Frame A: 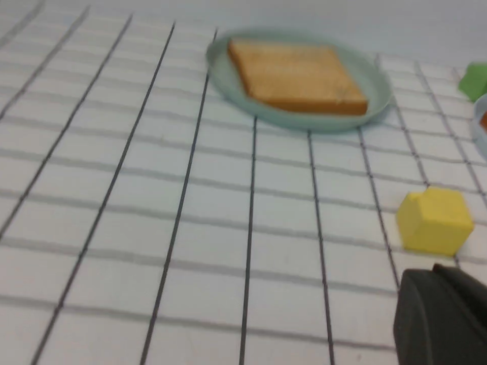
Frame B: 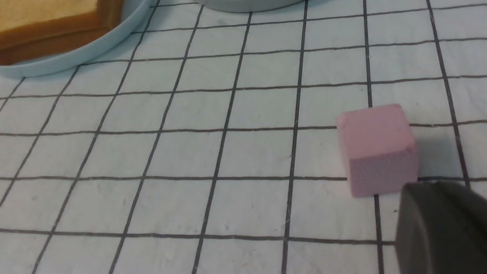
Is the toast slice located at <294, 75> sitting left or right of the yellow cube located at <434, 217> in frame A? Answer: Left.
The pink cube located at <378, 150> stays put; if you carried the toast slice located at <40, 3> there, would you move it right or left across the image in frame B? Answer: Right.
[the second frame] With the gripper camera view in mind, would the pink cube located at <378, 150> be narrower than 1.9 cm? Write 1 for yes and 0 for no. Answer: 0
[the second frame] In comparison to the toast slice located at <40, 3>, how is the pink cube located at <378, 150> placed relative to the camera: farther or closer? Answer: Closer.
